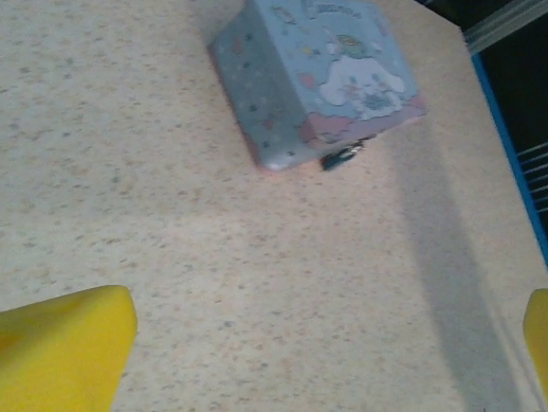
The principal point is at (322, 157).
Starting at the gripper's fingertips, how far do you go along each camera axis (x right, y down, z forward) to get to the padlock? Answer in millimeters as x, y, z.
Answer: [17, -33, 282]
